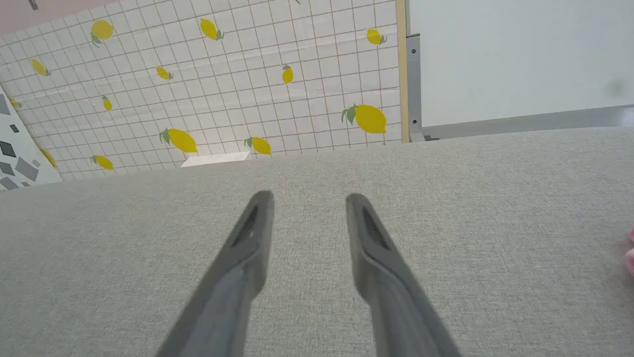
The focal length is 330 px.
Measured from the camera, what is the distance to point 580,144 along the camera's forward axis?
35.5 cm

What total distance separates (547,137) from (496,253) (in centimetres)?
21.8

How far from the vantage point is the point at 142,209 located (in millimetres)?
370

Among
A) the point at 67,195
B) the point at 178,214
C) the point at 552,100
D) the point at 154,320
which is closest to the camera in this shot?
the point at 154,320

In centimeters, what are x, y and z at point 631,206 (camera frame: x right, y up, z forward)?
(24.6, -2.1, 26.3)

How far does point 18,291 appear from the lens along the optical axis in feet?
0.922

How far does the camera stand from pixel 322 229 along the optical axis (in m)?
0.287

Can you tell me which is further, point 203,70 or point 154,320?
point 203,70

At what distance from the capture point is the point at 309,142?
95.0 cm

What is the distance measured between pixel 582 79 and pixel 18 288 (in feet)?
4.187

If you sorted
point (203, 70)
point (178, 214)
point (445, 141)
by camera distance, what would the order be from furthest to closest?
1. point (203, 70)
2. point (445, 141)
3. point (178, 214)

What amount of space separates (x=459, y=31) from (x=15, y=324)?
106.1cm

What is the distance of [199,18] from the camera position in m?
0.803

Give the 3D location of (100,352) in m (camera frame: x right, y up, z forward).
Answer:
(-0.148, -0.120, 0.217)

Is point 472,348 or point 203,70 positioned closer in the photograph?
point 472,348

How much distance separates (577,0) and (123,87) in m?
1.255

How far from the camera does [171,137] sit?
3.296 feet

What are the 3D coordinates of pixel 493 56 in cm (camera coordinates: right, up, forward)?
(49.6, 34.3, 93.9)

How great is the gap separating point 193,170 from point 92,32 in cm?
71.3

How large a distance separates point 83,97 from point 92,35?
20.9 centimetres

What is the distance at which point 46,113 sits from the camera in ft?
3.338

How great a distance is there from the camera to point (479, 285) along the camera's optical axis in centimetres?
21.9

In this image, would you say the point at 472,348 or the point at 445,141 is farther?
the point at 445,141
